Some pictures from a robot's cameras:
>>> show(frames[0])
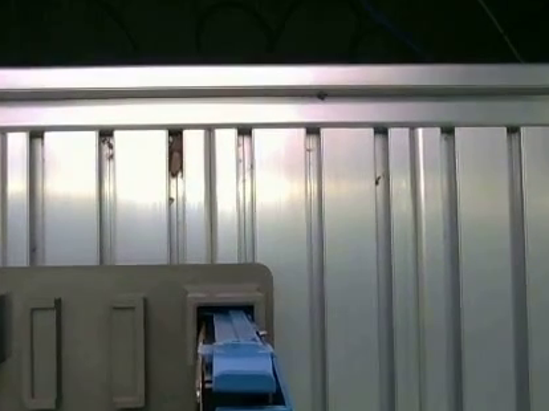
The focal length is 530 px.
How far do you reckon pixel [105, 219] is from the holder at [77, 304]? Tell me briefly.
51 millimetres or so.
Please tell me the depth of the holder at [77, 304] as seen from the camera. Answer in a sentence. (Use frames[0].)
Its depth is about 278 millimetres.
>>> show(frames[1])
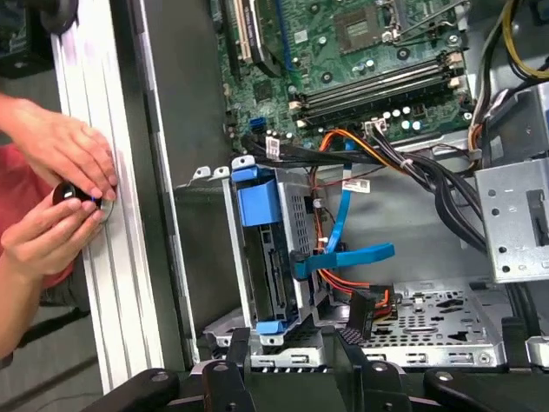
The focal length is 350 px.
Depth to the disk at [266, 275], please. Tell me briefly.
Around 238 millimetres.
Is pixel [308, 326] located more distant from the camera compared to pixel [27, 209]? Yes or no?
No.
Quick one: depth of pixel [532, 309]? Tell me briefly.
Around 180 millimetres.
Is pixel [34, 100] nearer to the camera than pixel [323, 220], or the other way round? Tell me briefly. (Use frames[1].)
Pixel [323, 220], I think.
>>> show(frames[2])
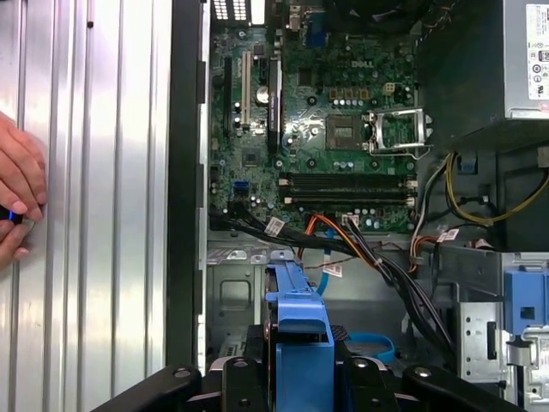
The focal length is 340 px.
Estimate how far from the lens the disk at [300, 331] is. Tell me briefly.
About 127 millimetres from the camera.
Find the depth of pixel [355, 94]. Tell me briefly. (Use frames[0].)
319 millimetres, roughly.
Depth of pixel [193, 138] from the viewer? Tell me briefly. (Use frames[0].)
Roughly 304 millimetres from the viewpoint.
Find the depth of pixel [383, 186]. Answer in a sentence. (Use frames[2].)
That's 397 millimetres.
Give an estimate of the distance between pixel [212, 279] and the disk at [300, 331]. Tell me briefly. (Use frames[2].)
roughly 293 millimetres
